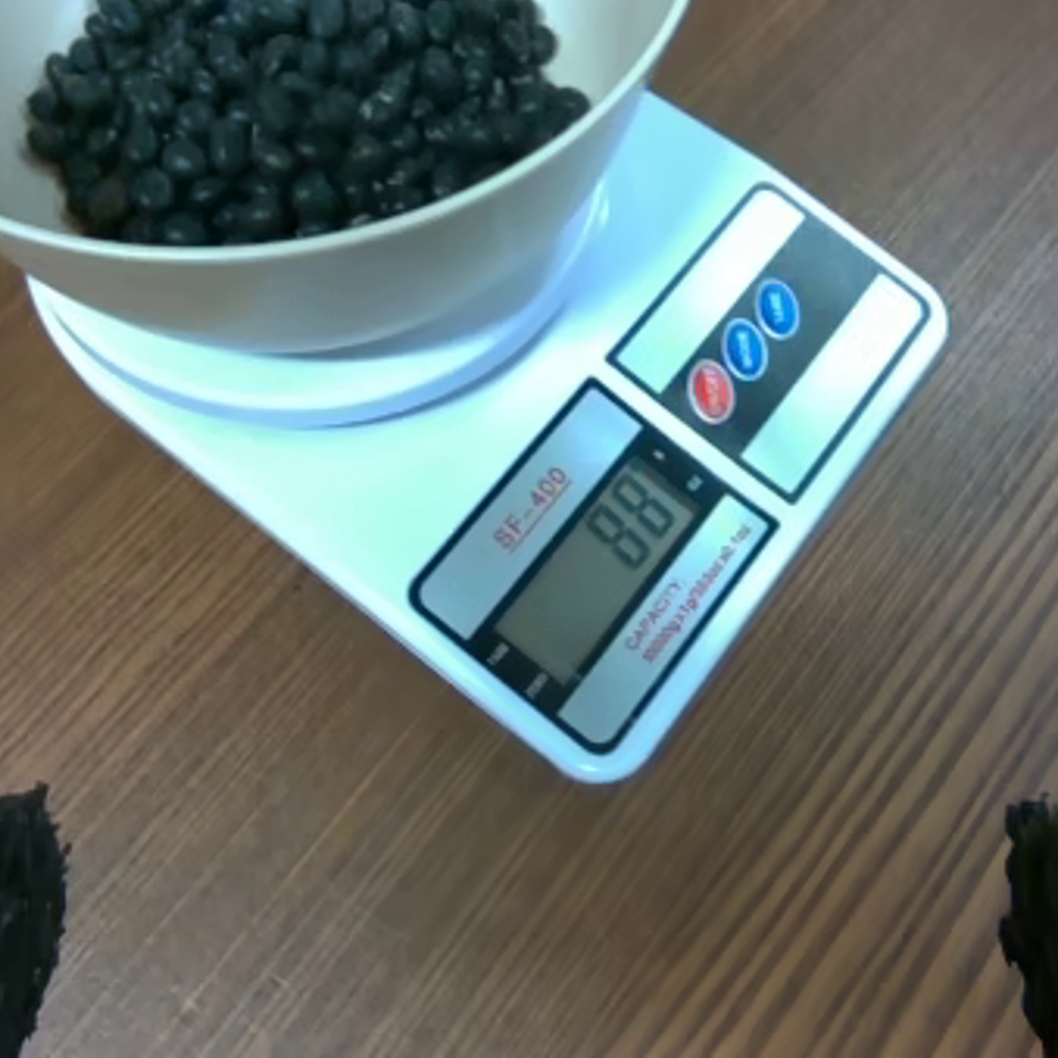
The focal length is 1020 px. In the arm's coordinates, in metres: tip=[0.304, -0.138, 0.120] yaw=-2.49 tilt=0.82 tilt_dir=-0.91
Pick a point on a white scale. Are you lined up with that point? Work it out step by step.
White scale: at (547, 475)
Spot straight below the gripper: (551, 875)
Error right in the picture ≈ -0.001 m
Error up in the picture ≈ 0.085 m
Picture right, in the arm's axes = (cos(yaw), sin(yaw)) = (cos(-2.49), sin(-2.49)) = (-0.795, -0.606)
Picture up, in the arm's axes = (-sin(yaw), cos(yaw)) = (0.606, -0.795)
Move = error right · picture right + error up · picture up = -0.001 · (-0.795, -0.606) + 0.085 · (0.606, -0.795) = (0.052, -0.067) m
Goal = tip + move = (0.304, -0.138) + (0.052, -0.067) = (0.356, -0.205) m
Distance to move = √(0.052² + (-0.067)²) = 0.085 m
Lined up (within 0.02 m)? 0.085 ≥ 0.02, so no
